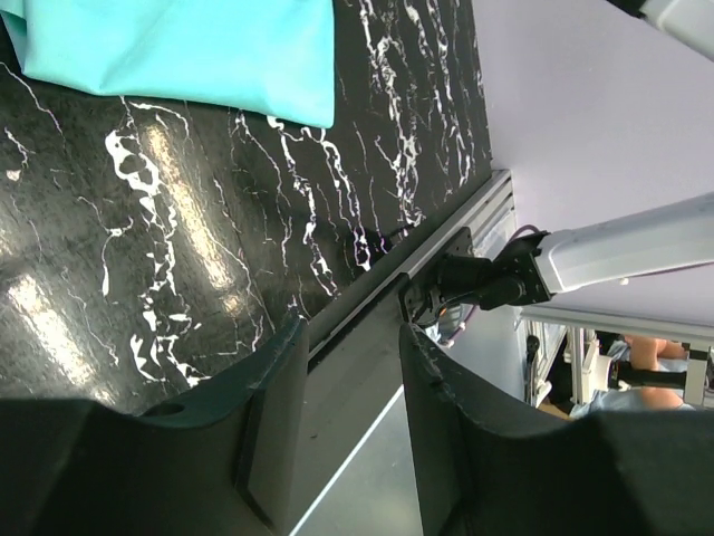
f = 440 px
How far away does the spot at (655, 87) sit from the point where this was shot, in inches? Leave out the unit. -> 24.0
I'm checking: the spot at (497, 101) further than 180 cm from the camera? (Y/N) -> N
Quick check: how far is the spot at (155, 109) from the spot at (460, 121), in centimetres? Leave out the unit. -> 45.6
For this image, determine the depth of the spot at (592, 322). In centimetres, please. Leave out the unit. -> 81.6
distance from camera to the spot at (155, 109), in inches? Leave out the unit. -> 11.0
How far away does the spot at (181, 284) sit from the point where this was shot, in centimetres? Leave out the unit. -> 30.3
